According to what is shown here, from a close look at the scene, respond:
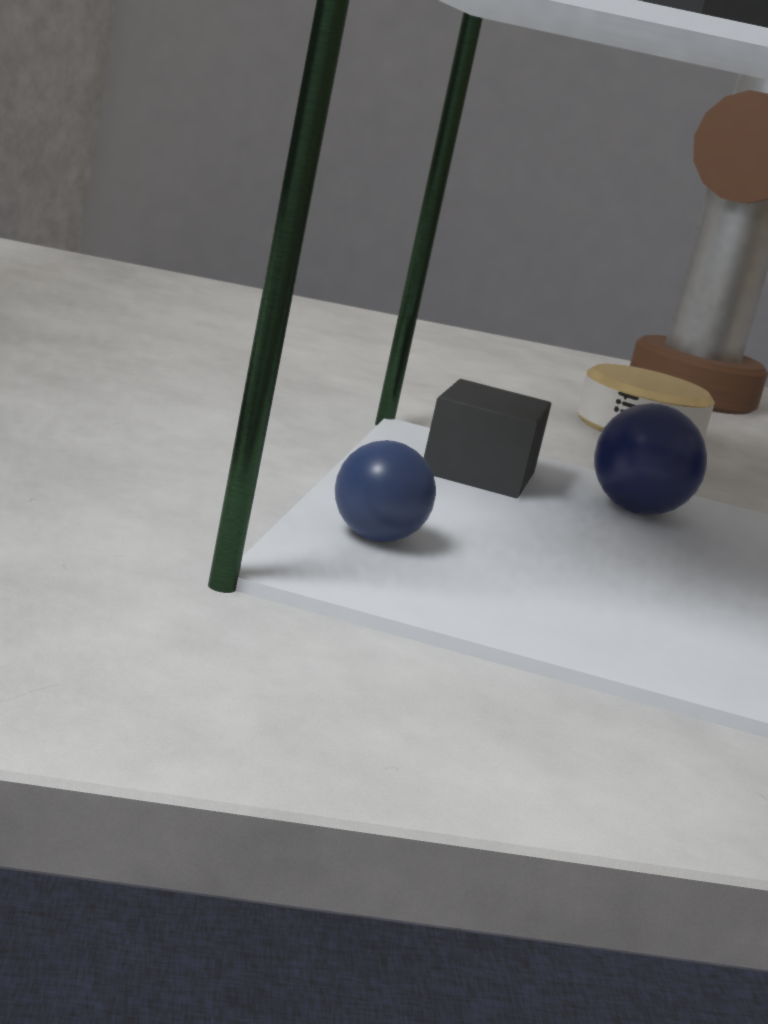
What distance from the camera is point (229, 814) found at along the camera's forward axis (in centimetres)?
40.1

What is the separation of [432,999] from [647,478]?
1.351 m

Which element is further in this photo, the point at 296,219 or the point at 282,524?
the point at 282,524

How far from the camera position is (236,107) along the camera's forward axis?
4680 millimetres

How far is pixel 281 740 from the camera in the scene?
0.444 meters

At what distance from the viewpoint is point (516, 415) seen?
725 millimetres

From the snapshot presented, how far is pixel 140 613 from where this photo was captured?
0.513m

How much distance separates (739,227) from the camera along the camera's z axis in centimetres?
106.9

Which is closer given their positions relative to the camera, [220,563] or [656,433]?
[220,563]

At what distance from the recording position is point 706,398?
94.2cm

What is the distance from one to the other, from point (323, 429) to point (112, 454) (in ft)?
0.510

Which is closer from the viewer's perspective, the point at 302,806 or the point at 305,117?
the point at 302,806

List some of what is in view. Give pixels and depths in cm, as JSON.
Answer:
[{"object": "block", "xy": [486, 437], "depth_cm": 72.8}]

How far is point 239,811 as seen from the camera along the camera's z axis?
0.402 meters

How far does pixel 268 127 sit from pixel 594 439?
392.2 centimetres

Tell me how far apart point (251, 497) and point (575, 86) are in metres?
3.815

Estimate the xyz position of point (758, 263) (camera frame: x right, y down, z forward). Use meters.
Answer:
(0.275, -0.182, 1.081)

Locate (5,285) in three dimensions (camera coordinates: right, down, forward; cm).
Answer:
(-25.4, -15.2, 98.9)
